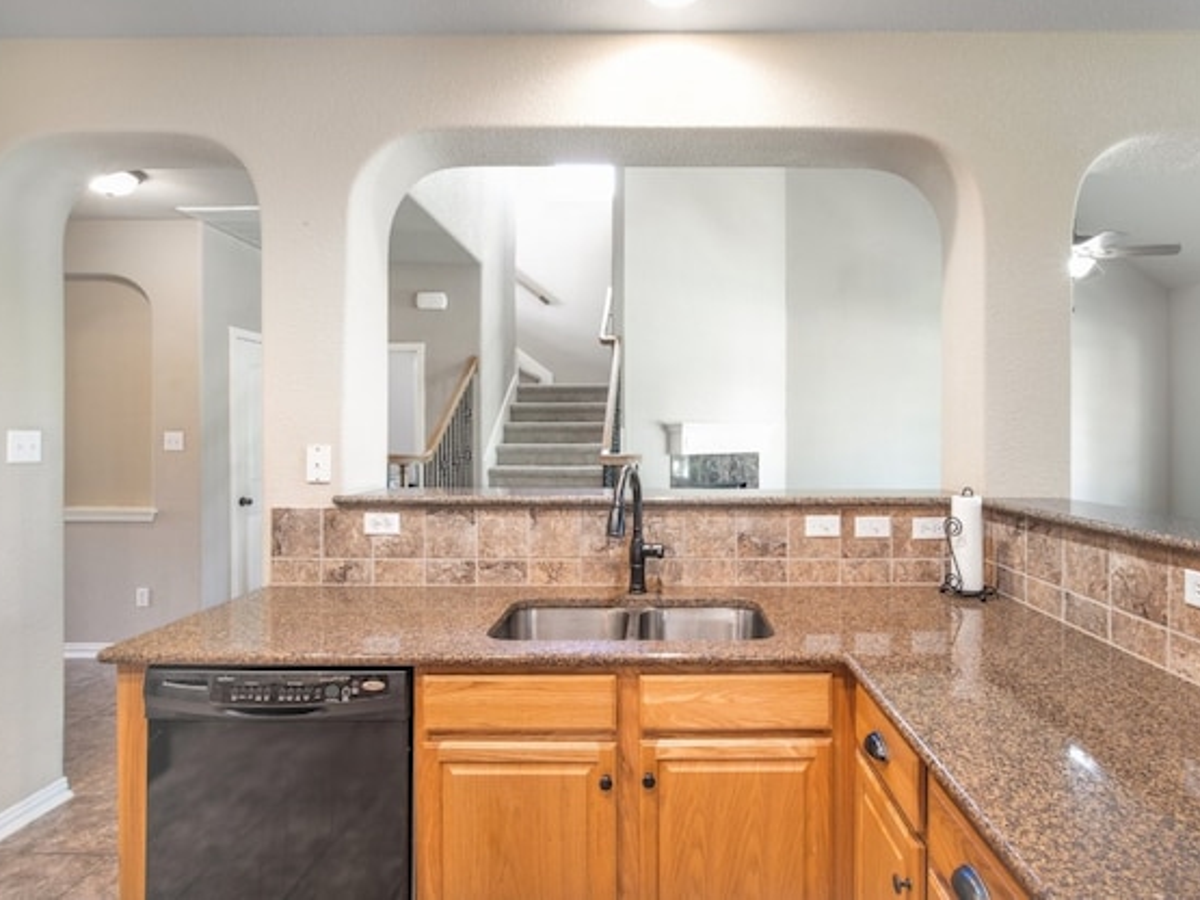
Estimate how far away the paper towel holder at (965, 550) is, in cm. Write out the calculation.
Endpoints: (970, 487), (964, 597)
Physical size ≈ 31.5 cm
Size in pixels = √((970 - 964)² + (597 - 487)²) = 110 px
Focal length ≈ 680 px
Depth = focal length × physical size / size in pixels = 680 × 31.5 / 110 = 194.7 cm
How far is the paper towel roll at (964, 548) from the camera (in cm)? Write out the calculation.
Endpoints: (966, 490), (967, 594)
Physical size ≈ 29.3 cm
Size in pixels = √((967 - 966)² + (594 - 490)²) = 104 px
Depth = focal length × physical size / size in pixels = 680 × 29.3 / 104 = 191.6 cm
